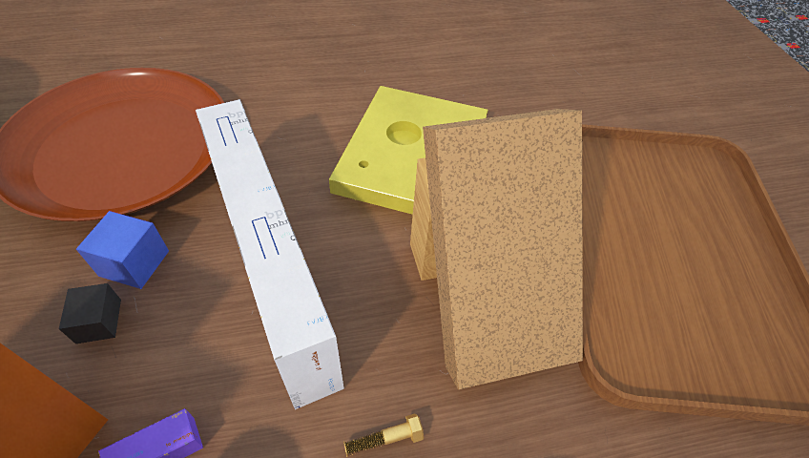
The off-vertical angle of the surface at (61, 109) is 58 degrees.
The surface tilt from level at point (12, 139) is 39 degrees.
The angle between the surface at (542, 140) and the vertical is 36 degrees.
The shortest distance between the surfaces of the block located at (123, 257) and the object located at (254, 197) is 58 mm.
